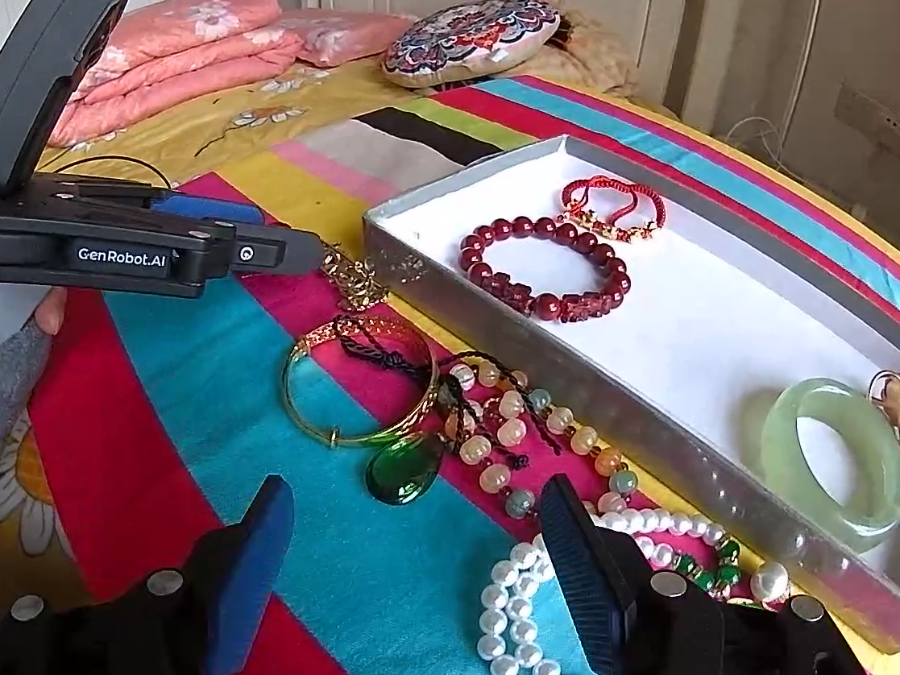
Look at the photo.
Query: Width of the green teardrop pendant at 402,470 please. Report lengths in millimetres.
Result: 20
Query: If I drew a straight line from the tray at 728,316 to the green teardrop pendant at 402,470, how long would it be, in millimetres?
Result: 180
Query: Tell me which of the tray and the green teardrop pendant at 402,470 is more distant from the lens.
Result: tray
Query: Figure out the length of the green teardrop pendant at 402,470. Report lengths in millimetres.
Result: 30
